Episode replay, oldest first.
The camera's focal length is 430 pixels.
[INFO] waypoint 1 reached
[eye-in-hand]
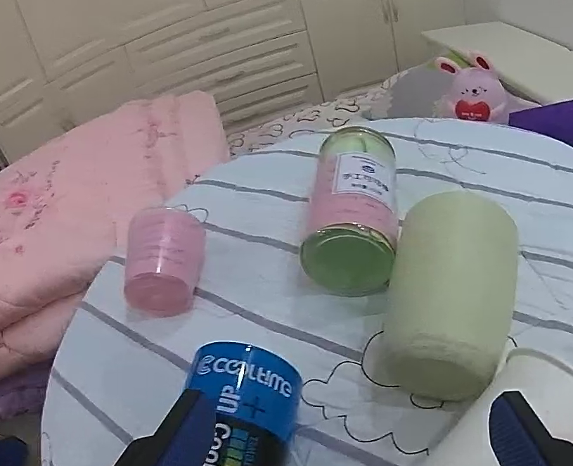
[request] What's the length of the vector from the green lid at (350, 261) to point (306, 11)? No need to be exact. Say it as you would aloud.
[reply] One hundred eighty-one centimetres.
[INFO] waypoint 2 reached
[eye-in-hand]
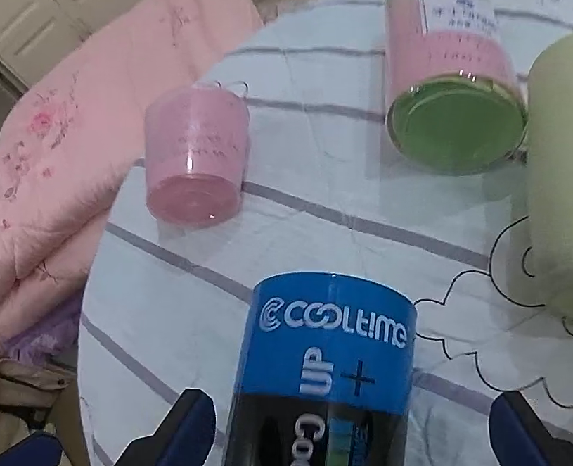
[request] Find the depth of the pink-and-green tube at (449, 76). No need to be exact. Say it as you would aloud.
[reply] Seventeen centimetres.
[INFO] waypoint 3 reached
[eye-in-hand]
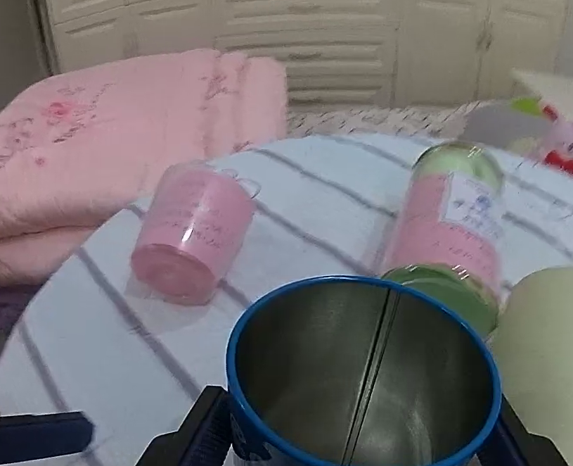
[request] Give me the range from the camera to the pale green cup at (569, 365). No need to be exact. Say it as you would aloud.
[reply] Fourteen centimetres.
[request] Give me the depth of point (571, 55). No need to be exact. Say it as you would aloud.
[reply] One hundred fifty-three centimetres.
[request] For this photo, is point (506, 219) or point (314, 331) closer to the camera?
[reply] Point (314, 331).
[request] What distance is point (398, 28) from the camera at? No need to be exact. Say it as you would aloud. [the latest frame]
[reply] One hundred seventy-one centimetres.
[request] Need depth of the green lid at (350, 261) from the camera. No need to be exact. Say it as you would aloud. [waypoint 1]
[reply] Twenty-nine centimetres.
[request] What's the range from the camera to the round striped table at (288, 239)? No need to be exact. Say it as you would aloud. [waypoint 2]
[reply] Twenty-four centimetres.
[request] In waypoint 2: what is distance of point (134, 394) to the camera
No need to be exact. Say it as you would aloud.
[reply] Twenty-three centimetres.
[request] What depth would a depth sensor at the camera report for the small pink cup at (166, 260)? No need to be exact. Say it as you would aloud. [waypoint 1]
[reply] Thirty-two centimetres.
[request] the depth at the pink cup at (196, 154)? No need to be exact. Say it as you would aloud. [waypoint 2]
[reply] Twenty-four centimetres.
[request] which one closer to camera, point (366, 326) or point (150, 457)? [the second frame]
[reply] Point (150, 457).
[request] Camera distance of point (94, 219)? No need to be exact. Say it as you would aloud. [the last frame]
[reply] Seventy-four centimetres.
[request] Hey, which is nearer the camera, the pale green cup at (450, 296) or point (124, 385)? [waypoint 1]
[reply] The pale green cup at (450, 296).
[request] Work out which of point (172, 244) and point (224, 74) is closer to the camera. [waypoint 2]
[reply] Point (172, 244).
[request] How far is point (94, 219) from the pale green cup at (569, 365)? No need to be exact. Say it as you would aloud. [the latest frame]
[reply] Seventy-seven centimetres.
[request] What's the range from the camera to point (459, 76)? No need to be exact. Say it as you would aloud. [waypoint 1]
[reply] Sixty-four centimetres.
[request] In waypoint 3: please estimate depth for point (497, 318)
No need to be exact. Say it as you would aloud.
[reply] Nineteen centimetres.
